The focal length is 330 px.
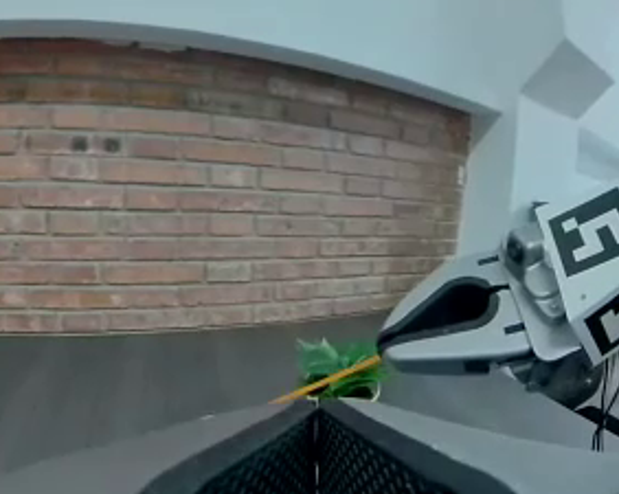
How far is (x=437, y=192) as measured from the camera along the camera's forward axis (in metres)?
1.025

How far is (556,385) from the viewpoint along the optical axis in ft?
0.616

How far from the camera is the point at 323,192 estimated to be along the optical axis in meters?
0.870

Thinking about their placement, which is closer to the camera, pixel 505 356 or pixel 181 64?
pixel 505 356

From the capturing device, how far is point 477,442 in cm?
7.2

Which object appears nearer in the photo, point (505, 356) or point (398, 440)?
point (398, 440)

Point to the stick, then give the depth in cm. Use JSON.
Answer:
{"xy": [354, 369], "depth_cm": 44.6}

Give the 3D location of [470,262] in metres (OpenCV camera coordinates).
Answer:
(0.126, 0.013, 0.243)

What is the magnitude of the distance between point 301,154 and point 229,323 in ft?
1.558

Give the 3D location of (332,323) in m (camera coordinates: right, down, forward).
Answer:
(0.063, 0.215, 0.910)

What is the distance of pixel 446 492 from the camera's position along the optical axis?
0.182 ft

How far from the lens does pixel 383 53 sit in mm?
703

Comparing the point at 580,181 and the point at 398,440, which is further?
the point at 580,181

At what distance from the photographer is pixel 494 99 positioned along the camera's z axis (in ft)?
2.858

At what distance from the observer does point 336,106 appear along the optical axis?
2.736 feet

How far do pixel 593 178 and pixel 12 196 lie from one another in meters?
2.114

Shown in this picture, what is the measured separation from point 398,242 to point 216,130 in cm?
61.7

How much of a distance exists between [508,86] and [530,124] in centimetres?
13.6
